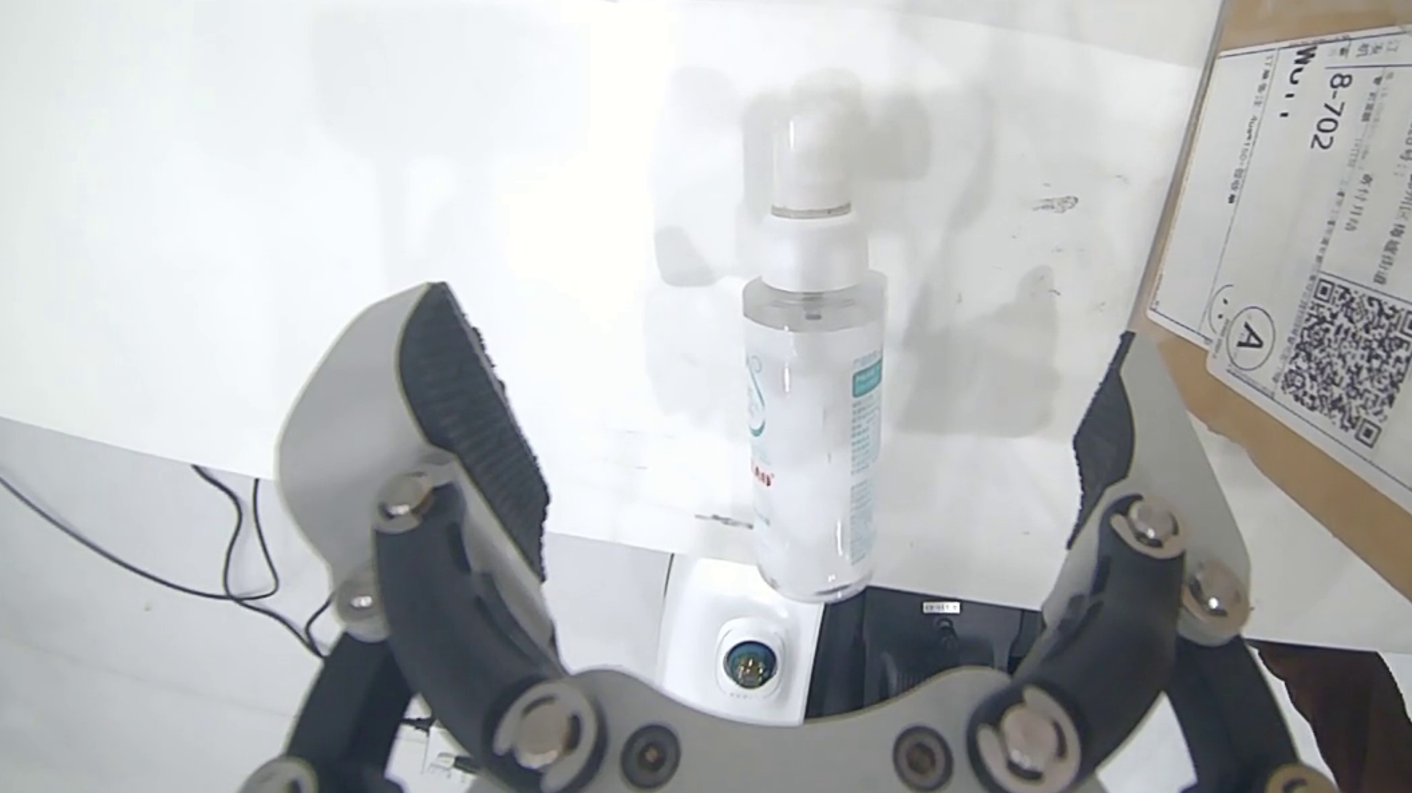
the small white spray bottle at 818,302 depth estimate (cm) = 16.8
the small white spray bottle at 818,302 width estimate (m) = 0.036
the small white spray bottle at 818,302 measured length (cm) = 14.5
